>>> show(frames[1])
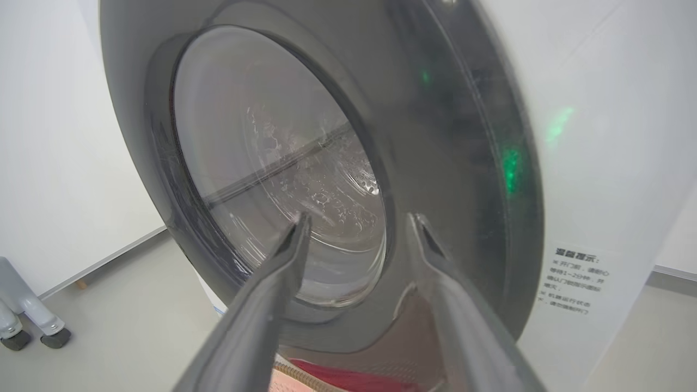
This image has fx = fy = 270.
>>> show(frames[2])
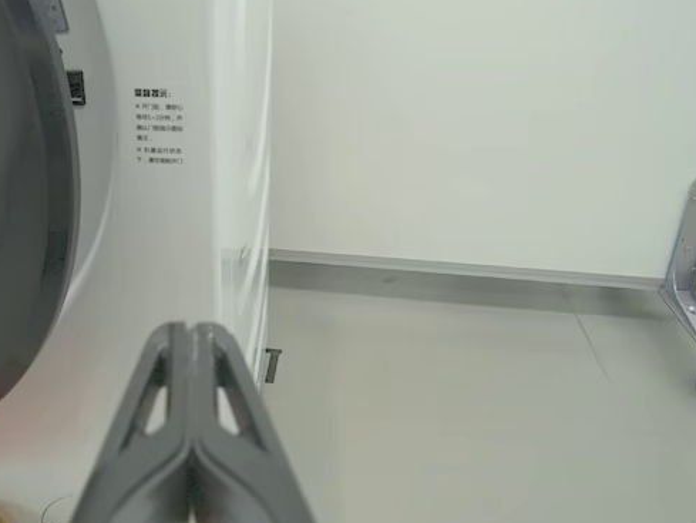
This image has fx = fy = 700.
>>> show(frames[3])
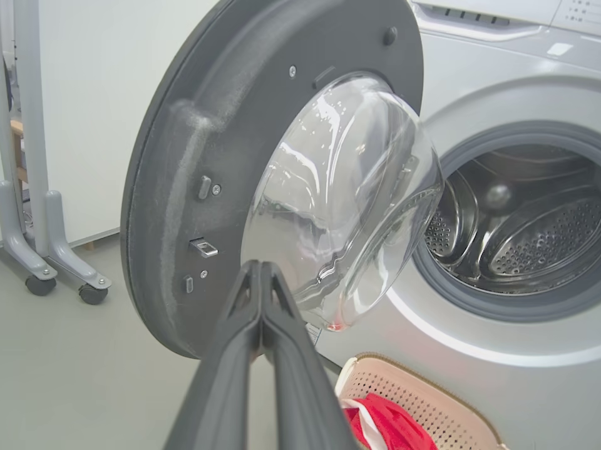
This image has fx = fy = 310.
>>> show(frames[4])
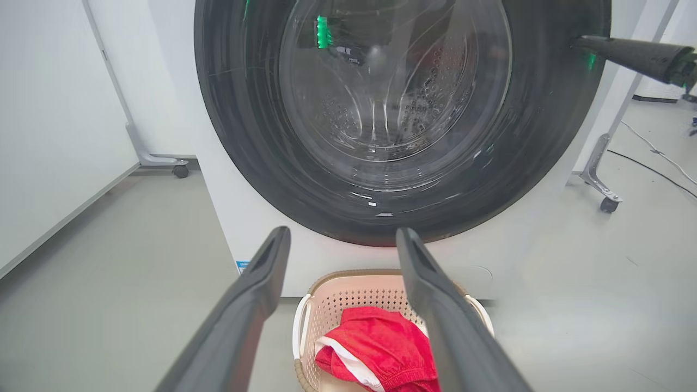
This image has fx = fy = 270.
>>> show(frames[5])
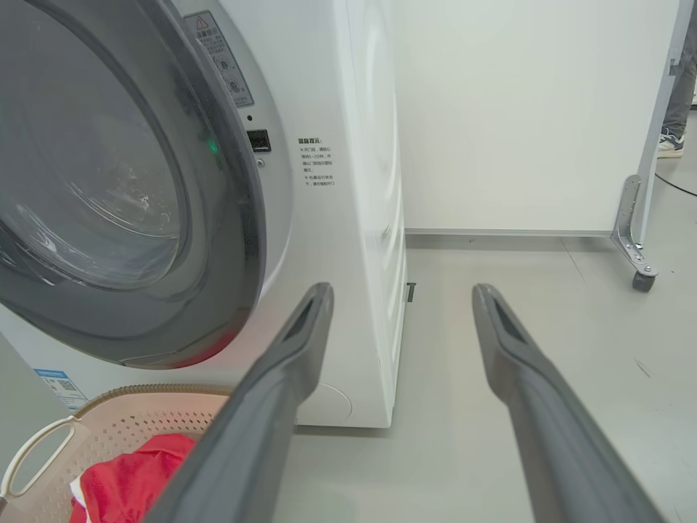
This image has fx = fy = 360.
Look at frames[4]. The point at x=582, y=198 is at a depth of 1016 mm.
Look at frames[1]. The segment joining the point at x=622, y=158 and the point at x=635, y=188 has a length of 16 mm.
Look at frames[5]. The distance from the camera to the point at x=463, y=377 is 646 mm.
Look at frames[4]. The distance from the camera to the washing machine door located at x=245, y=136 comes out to 361 mm.
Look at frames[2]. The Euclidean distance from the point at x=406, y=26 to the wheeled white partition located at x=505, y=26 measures 119 mm.
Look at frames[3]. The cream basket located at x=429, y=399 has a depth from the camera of 607 mm.
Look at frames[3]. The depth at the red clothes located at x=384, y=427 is 511 mm.
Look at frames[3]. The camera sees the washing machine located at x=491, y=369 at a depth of 569 mm.
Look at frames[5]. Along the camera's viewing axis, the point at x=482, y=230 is 976 mm out.
